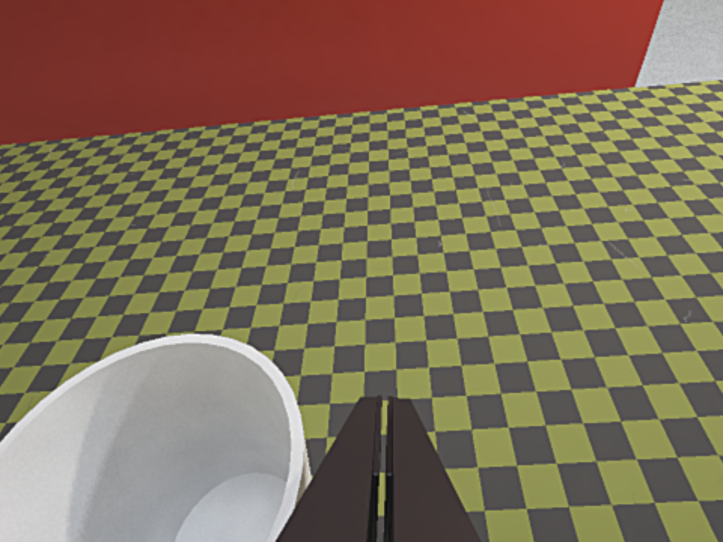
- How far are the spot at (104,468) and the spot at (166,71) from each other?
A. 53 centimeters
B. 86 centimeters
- A. 53 centimeters
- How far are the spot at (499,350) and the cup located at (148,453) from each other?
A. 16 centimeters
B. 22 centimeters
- A. 16 centimeters
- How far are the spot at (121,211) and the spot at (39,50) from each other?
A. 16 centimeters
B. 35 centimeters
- B. 35 centimeters
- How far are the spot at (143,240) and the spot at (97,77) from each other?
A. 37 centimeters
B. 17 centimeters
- A. 37 centimeters
